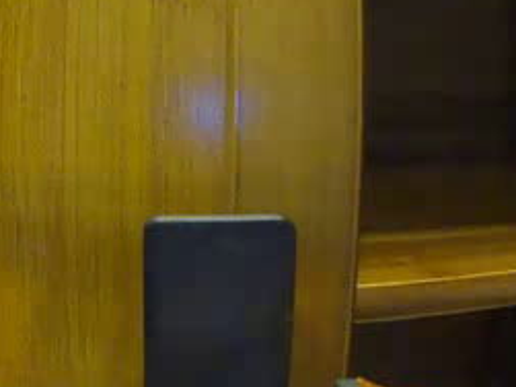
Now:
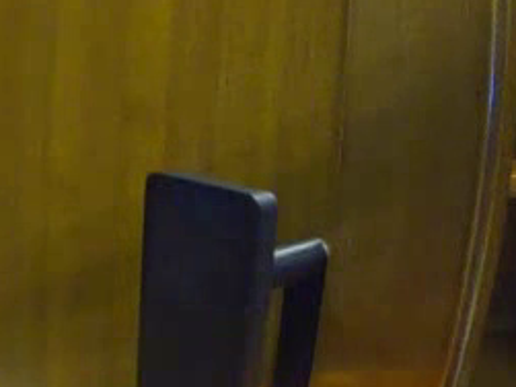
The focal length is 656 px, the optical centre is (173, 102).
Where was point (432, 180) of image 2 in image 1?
moved
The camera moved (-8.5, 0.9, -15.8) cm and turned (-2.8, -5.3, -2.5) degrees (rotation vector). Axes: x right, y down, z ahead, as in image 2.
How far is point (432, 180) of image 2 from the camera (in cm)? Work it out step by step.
Match in image 1: it moved, so can't triangulate
Depth ≈ 13.5 cm
